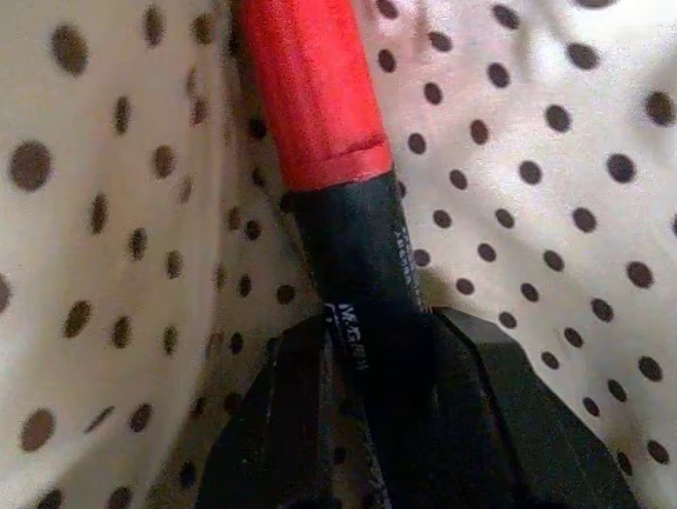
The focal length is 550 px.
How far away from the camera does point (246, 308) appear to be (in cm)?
10.3

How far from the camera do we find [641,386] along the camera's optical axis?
9.5 centimetres

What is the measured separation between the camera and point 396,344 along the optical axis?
0.093 meters

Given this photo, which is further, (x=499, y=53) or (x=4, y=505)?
(x=499, y=53)

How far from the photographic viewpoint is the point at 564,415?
2.80 inches

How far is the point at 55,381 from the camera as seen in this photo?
0.211ft

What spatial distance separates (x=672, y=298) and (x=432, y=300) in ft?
0.137

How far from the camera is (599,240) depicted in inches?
3.58

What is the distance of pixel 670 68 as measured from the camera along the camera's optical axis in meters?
0.076

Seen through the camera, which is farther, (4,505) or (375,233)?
(375,233)

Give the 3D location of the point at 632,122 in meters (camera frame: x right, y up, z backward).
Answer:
(0.043, 0.019, -0.081)

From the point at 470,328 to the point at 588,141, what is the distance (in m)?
0.034

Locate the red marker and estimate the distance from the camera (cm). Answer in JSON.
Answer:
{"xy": [308, 75], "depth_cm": 8.2}

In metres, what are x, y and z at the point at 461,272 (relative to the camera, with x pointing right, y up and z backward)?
(0.024, -0.004, -0.110)

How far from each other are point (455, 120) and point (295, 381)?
2.11 inches

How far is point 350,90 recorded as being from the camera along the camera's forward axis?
0.084 metres

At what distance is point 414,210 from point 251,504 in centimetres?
6.5
